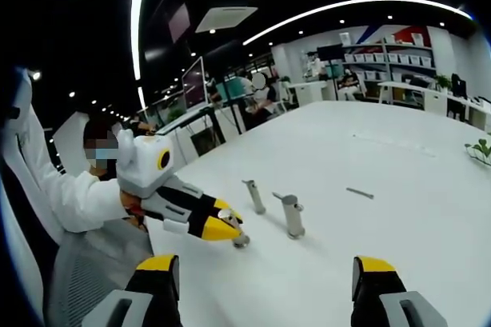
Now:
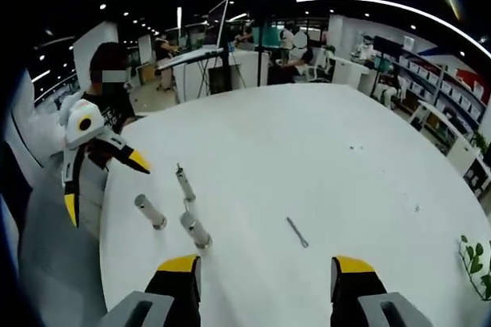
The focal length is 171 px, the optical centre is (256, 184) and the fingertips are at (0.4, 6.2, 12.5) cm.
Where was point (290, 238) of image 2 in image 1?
[358, 197]
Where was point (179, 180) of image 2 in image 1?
[251, 192]
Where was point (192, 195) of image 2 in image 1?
[262, 208]
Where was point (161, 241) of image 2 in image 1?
[256, 255]
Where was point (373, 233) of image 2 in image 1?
[405, 173]
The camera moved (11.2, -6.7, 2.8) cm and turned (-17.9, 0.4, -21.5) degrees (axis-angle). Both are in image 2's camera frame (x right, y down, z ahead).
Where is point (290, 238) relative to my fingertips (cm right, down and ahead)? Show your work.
Match in image 1: (358, 197)
Lens distortion: too large to triangulate
Depth ≈ 22.4 cm
Right of the camera ≈ 4.6 cm
Down from the camera ≈ 7.4 cm
Offset = (right, down, depth) − fingertips = (4.6, 7.4, 22.4) − (0.4, 6.2, 12.5) = (4.2, 1.2, 9.9) cm
Between the fingers? no
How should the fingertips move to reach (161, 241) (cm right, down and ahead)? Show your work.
Match in image 1: (256, 255)
Lens distortion: too large to triangulate
Depth ≈ 21.4 cm
Right of the camera ≈ -14.0 cm
Down from the camera ≈ 8.4 cm
Offset = (right, down, depth) − fingertips = (-14.0, 8.4, 21.4) − (0.4, 6.2, 12.5) = (-14.4, 2.2, 8.9) cm
Between the fingers? no
